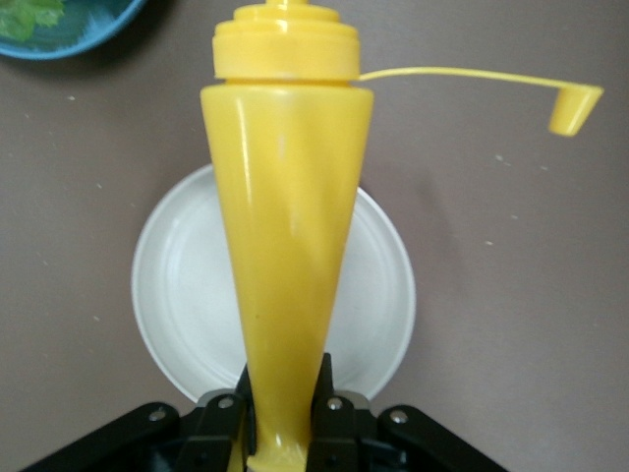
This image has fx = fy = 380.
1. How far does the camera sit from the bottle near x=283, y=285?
About 0.097 m.
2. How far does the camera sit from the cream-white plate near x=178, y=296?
About 0.288 m.
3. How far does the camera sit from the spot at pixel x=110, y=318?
About 0.308 m.
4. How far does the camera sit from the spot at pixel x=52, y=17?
About 0.252 m.
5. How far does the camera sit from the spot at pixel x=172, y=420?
About 0.110 m.
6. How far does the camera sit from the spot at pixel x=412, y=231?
About 0.269 m.
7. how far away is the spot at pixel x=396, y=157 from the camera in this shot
About 0.262 m.
